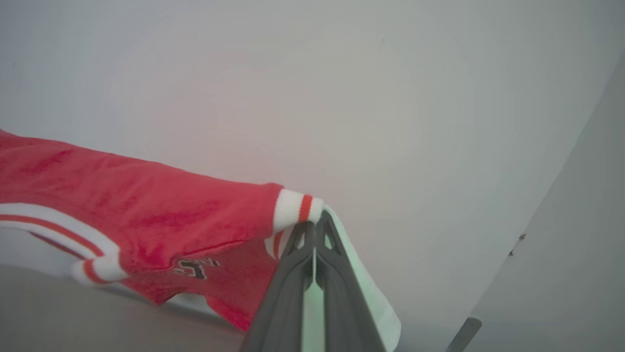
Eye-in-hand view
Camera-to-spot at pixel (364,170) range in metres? approx. 0.297 m
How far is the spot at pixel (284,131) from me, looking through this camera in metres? approx. 0.320 m
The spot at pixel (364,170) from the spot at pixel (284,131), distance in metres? approx. 0.115 m
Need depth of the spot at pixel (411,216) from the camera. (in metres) approx. 0.316 m
